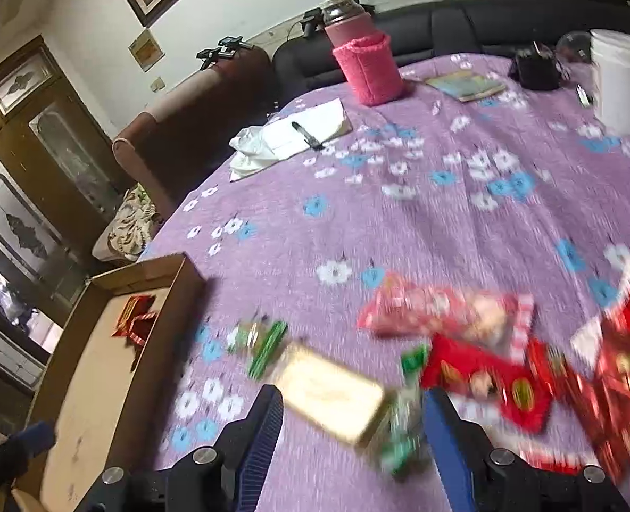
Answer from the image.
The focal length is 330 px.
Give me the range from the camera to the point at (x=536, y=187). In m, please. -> 0.189 m or so.
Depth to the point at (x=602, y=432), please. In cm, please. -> Its depth is about 7.7 cm.
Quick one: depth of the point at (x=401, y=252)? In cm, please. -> Depth: 22.2 cm.
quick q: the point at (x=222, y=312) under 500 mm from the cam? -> yes
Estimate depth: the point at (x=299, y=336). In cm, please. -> It's about 21.3 cm away.
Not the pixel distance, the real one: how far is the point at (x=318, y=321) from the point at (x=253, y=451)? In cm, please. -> Approximately 13.9 cm.
